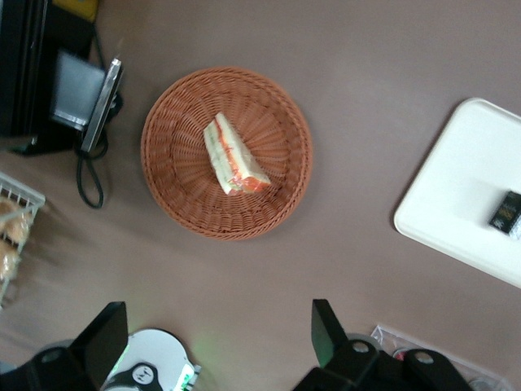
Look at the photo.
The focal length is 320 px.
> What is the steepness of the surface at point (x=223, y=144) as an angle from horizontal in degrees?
45
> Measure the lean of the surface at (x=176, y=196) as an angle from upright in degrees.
37
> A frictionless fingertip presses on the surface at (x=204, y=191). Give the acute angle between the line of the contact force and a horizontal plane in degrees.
89
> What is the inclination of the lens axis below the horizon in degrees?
75
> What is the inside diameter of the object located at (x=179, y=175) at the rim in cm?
28
